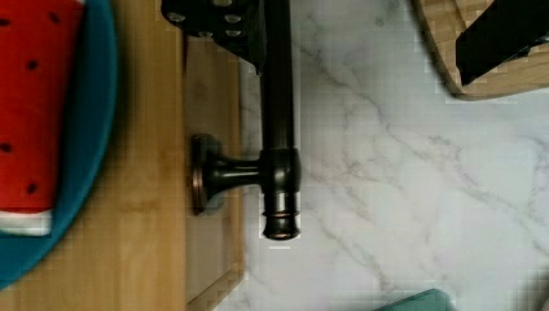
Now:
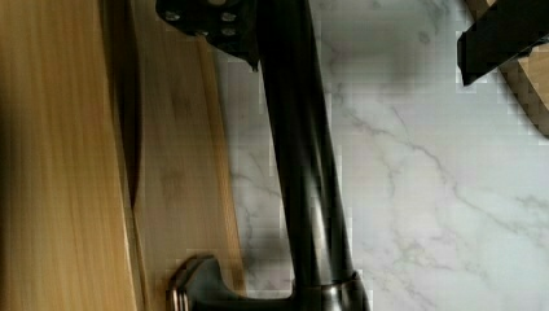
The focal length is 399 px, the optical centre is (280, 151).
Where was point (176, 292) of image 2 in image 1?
[198, 139]
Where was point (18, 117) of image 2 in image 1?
[133, 32]
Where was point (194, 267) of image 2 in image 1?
[209, 136]
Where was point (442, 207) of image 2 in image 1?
[377, 140]
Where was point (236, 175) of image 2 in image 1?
[243, 107]
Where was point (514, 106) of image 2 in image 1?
[434, 75]
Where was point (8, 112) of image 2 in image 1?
[129, 29]
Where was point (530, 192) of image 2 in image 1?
[438, 134]
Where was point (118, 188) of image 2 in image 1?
[177, 69]
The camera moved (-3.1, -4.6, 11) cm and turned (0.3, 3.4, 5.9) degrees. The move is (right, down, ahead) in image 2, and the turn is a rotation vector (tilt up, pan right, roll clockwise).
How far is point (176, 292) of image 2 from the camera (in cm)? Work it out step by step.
Same point in image 1: (198, 139)
Lens distortion: small
Corrected for the turn = (198, 139) rotated by (-0.3, -3.4, -5.9) degrees = (172, 151)
Shift in y = 151 - 292 = -141 px
Pixels from centre = 151 - 151 = 0 px
Depth = (focal length * move down - pixels from centre * move ahead) / shift = (399 * (-4.6) - 0 * 11) / (-141) = (-1835.4 - 0) / (-141) = -1835.4 / (-141) = 13.0 cm
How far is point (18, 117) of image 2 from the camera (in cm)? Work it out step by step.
Same point in image 1: (133, 32)
Lens distortion: small
Corrected for the turn = (133, 32) rotated by (-0.3, -3.4, -5.9) degrees = (94, 49)
Shift in x = 94 - 18 = 76 px
Pixels from centre = 94 - 280 = -186 px
Depth = (focal length * move right - pixels from centre * move ahead) / shift = (399 * (-3.1) - (-186) * 11) / 76 = (-1236.9 - (-2046)) / 76 = 809.1 / 76 = 10.6 cm
